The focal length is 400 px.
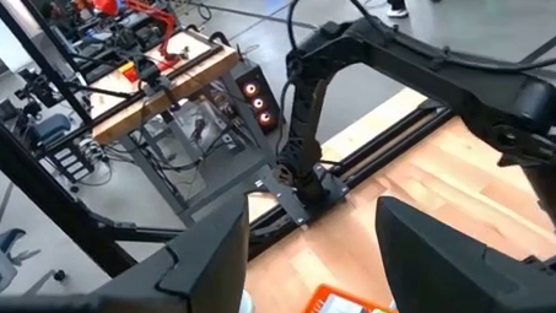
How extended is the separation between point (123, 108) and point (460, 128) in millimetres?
1610

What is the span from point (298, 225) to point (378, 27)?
44.0 cm

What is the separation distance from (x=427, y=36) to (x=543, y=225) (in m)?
2.84

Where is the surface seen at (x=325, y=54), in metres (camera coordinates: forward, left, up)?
(0.515, -0.062, 0.133)

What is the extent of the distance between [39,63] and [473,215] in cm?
185.1

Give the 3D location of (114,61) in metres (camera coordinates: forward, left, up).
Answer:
(2.515, 1.035, 0.601)

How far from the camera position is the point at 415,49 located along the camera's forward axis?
0.44m

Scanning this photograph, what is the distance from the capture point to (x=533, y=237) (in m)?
0.58

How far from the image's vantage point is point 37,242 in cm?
300.6

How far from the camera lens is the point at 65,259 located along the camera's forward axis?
2668mm

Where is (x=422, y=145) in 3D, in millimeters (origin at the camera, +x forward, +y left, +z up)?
(832, -304, 24)

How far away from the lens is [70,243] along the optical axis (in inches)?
110.12

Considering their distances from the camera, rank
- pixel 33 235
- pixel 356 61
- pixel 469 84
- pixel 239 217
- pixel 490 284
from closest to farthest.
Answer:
pixel 490 284 < pixel 239 217 < pixel 469 84 < pixel 356 61 < pixel 33 235

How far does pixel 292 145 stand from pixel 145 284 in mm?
635

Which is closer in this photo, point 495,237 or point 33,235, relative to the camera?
point 495,237

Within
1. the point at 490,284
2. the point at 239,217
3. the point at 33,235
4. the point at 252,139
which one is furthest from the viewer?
the point at 33,235

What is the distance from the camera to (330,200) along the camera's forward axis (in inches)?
31.24

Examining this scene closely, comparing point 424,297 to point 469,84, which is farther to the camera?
point 469,84

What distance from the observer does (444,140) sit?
815 mm

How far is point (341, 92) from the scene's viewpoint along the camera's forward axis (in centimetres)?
298.8

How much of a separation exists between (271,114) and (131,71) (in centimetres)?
90.8

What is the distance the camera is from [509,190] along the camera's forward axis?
656 millimetres

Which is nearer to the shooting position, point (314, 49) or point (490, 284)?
point (490, 284)
